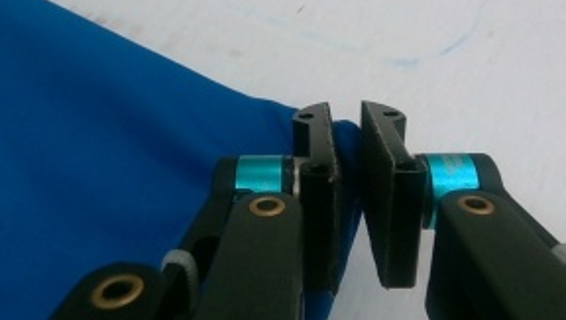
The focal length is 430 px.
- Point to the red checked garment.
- I can't spot any red checked garment.
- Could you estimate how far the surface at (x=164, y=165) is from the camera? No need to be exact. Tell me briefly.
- That's 16 centimetres.
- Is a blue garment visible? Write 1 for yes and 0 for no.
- 1
